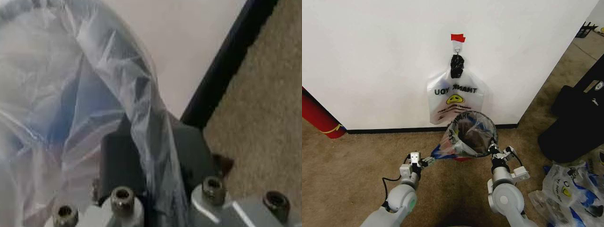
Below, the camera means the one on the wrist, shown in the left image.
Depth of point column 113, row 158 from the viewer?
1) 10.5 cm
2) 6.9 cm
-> 1
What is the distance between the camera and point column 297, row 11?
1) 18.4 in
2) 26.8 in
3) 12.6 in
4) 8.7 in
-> 1
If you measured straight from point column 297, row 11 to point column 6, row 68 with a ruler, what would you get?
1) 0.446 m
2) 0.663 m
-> 1
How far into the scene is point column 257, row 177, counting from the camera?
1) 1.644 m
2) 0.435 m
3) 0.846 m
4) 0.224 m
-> 2
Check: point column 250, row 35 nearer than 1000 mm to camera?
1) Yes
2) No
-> 1
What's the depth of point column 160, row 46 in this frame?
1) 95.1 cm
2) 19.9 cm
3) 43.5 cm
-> 3
